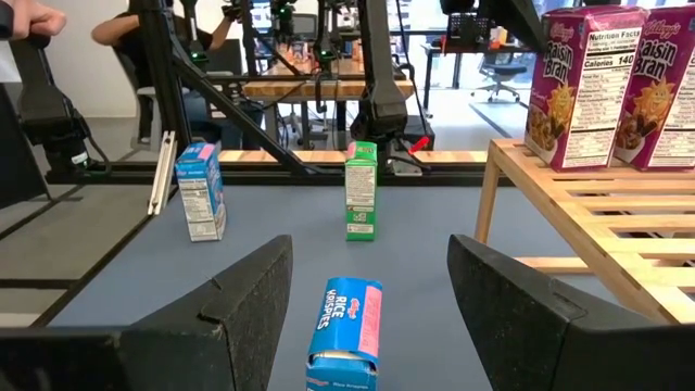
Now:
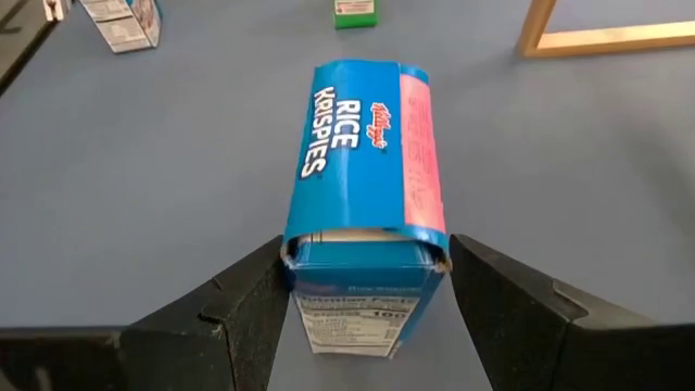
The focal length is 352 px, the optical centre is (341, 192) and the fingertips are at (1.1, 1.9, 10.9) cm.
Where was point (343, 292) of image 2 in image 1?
[331, 386]
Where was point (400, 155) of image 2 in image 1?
[360, 322]
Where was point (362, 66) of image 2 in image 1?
[350, 281]
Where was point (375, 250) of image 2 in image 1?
[346, 363]
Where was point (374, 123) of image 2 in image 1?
[351, 307]
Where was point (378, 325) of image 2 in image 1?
out of view
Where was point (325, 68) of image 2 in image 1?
[332, 280]
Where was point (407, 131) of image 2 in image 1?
[366, 312]
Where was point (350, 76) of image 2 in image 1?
[344, 285]
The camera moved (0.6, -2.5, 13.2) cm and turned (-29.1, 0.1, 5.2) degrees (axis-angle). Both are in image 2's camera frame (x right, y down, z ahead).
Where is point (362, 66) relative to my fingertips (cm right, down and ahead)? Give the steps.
In image 1: (350, 281)
Lens distortion: small, but the shift is too small to rely on once the turn is undone
Estimated depth ≈ 10.8 cm
Right of the camera = (x − centre x) × depth / focal length = (362 − 341) × 10.8 / 352 = 0.6 cm
Down from the camera = (y − centre y) × depth / focal length = (66 − 192) × 10.8 / 352 = -3.9 cm
From the fingertips = (right, down, depth) − fingertips = (0.6, -3.9, 10.8) − (1.1, 1.9, 10.9) = (-0.5, -5.8, -0.1) cm
Is that point where the fingertips would close? no
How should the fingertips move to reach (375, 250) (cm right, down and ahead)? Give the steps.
In image 1: (346, 363)
Lens distortion: small
With the camera's turn undone = (346, 363) rotated by (29.1, -0.1, -5.2) degrees = (351, 172)
Disparity in y = 172 − 250 = -78 px
Pixels from centre = 172 − 192 = -20 px
Depth = (focal length × move down − pixels from centre × move ahead) / disparity = (352 × (-2.5) − (-20) × 13.2) / (-78) = (-880 − (-264)) / (-78) = -616 / (-78) = 7.9 cm
Right of the camera = (x − centre x) × depth / focal length = (375 − 341) × 7.9 / 352 = 0.8 cm
Down from the camera = (y − centre y) × depth / focal length = (250 − 192) × 7.9 / 352 = 1.3 cm
From the fingertips = (right, down, depth) − fingertips = (0.8, 1.3, 7.9) − (1.1, 1.9, 10.9) = (-0.3, -0.6, -3.0) cm
Is that point where the fingertips would close? maybe
